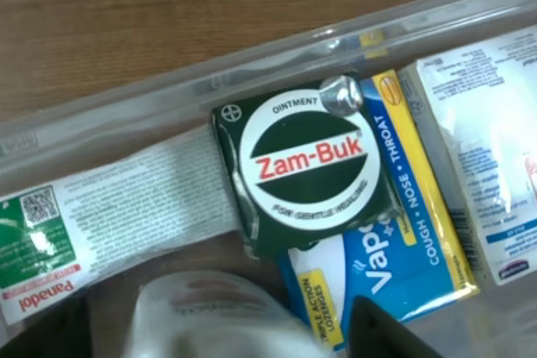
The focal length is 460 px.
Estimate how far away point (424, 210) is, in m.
0.204
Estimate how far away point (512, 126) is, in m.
0.209
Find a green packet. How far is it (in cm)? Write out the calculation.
Pixel: (309, 178)
Opposite edges: (229, 186), (377, 144)
Size in the image = √((377 − 229)² + (186 − 144)²) = 154 px
Physical size ≈ 6.1 cm
Depth = focal length × physical size / size in the image = 460 × 6.1 / 154 = 18.2 cm
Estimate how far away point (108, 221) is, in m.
0.188
